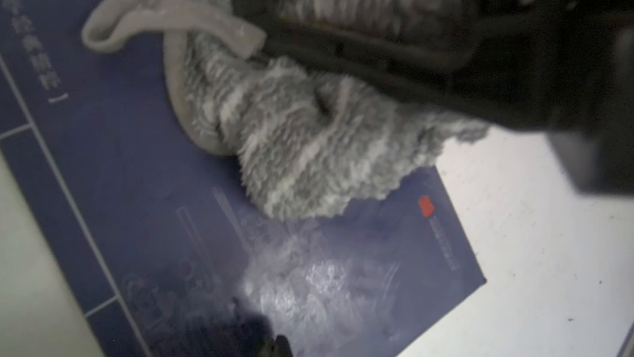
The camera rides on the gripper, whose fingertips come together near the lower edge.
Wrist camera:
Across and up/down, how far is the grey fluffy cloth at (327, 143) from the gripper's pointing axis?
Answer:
right 14 millimeters, up 59 millimeters
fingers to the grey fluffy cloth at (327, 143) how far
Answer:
63 millimeters
